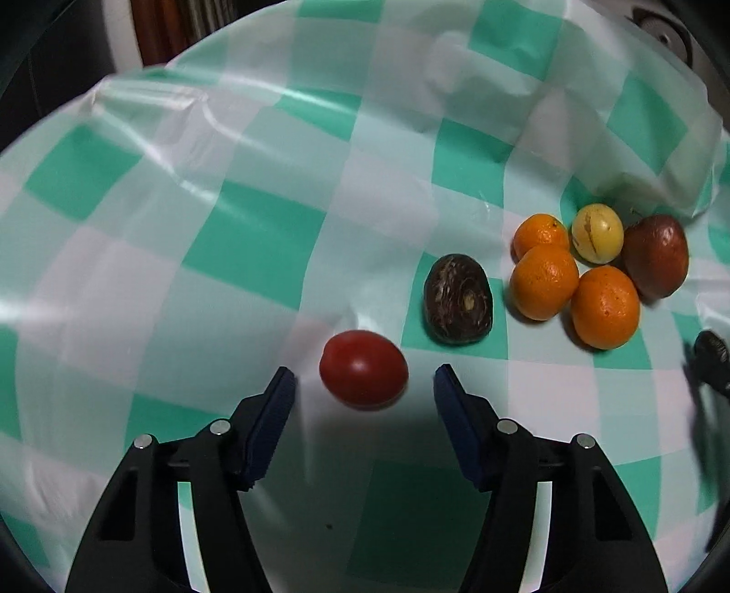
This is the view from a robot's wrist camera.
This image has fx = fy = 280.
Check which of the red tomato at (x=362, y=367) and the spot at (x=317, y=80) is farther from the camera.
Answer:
spot at (x=317, y=80)
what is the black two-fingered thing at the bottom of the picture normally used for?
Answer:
it's a gripper, used for grasping and picking up objects.
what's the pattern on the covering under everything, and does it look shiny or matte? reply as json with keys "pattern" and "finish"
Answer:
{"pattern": "checked", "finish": "shiny"}
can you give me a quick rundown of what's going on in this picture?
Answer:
a black gripper is held open around a smooth, round red item that looks like a tomato. behind it there's a dark brown, roundish object, and further right a cluster of small orange, yellow and reddish-brown fruit-like items. it's all laid out on a green and white checked covering.
